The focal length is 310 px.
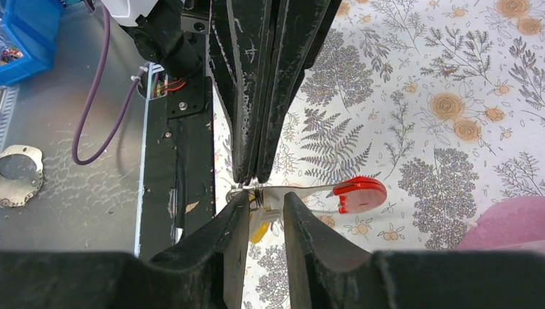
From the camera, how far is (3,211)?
0.56 metres

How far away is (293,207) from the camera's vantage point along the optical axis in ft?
0.39

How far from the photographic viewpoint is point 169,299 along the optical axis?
0.04m

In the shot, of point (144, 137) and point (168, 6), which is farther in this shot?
point (144, 137)

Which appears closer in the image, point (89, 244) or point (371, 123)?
point (371, 123)

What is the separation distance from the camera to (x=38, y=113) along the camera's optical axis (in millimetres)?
633

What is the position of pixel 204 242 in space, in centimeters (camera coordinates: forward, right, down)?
(8.5, -1.9, 2.4)

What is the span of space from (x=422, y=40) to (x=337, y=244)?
1.548ft

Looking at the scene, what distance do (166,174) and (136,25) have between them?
218mm

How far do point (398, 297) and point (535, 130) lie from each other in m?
0.47

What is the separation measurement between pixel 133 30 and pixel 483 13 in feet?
1.64

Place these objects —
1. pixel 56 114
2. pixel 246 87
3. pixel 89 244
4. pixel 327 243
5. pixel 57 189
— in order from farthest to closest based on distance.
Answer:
pixel 56 114 > pixel 57 189 > pixel 89 244 > pixel 246 87 > pixel 327 243

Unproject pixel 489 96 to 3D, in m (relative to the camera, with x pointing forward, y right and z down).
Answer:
(0.408, 0.282, -0.075)

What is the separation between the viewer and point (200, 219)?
17.68 inches

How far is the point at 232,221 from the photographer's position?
102mm

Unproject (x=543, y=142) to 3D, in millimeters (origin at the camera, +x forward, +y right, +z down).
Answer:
(372, 321, -14)

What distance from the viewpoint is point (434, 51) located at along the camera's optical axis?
45.2cm

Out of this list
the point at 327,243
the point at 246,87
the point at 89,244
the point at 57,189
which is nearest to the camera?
the point at 327,243

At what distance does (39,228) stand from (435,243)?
2.004 ft

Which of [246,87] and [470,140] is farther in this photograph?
[470,140]

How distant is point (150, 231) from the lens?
1.515 feet

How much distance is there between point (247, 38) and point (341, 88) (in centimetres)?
37.1

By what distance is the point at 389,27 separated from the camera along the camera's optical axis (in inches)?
19.14
